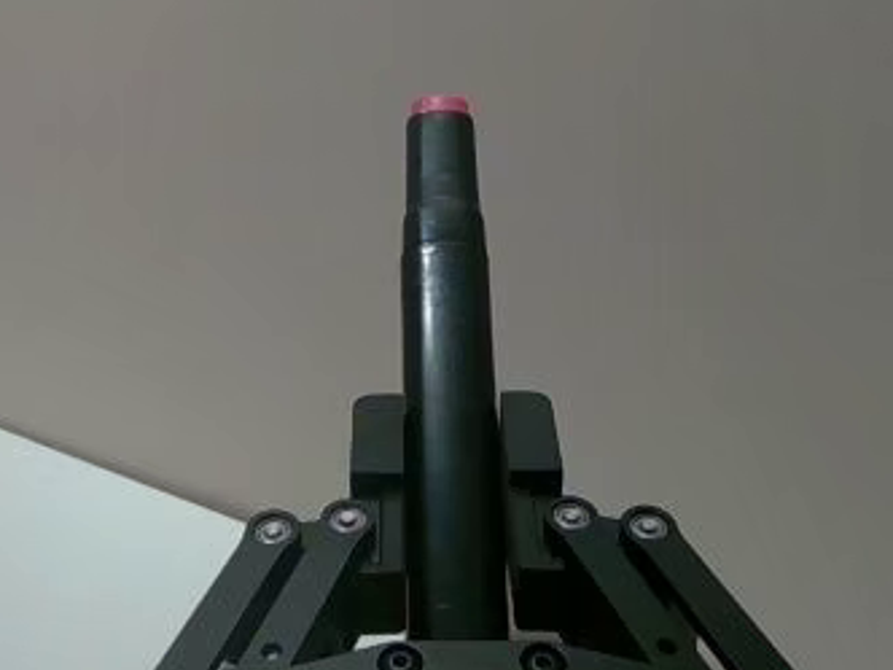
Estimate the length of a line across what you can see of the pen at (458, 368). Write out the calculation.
True size ≈ 1.4 cm
Endpoints: (404, 369), (493, 368)
Size in the image = √((493 − 404)² + (369 − 368)²) = 89 px
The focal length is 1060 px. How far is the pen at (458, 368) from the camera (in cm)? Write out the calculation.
Depth = focal length × true size / size in the image = 1060 × 1.4 / 89 = 16.7 cm
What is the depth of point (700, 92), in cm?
28.8
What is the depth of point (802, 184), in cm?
27.7
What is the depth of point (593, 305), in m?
0.330
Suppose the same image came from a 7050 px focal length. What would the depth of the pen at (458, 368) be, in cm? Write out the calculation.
Depth = focal length × true size / size in the image = 7050 × 1.4 / 89 = 110.9 cm
